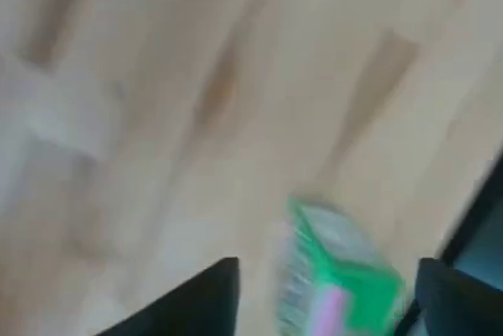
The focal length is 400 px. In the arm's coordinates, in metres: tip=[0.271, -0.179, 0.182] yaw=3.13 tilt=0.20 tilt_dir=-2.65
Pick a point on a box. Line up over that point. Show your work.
Box: pixel (335, 315)
Spot straight below the gripper: (265, 170)
Offset right in the image ≈ 0.021 m
Offset up in the image ≈ -0.054 m
Image right, in the arm's axes = (cos(yaw), sin(yaw)) = (cos(3.13), sin(3.13)) = (-1.000, 0.012)
Image up, in the arm's axes = (-sin(yaw), cos(yaw)) = (-0.012, -1.000)
Move = offset right × image right + offset up × image up = 0.021 × (-1.000, 0.012) + (-0.054) × (-0.012, -1.000) = (-0.020, 0.054) m
Goal = tip + move = (0.271, -0.179) + (-0.020, 0.054) = (0.251, -0.125) m
Distance to move = √((-0.020)² + 0.054²) = 0.058 m
Lined up before moving (within 0.02 m)? 0.058 ≥ 0.02, so no
